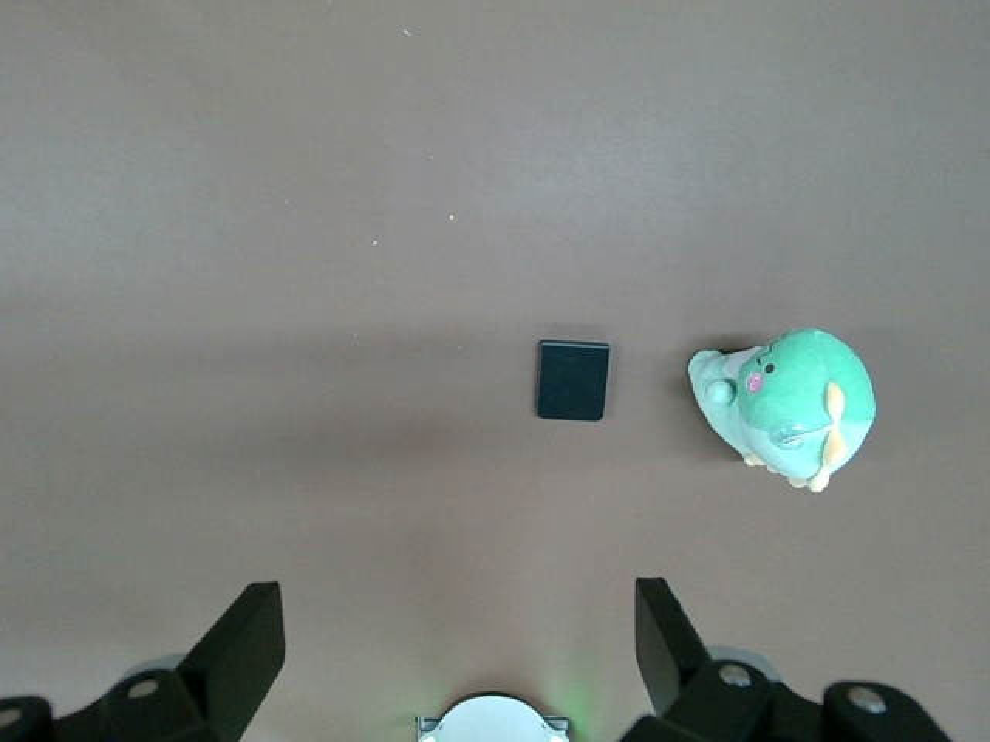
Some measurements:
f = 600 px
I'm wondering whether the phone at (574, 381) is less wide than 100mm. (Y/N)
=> Y
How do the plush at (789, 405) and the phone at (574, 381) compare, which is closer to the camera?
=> The plush
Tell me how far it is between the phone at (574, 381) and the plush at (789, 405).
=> 22.3cm
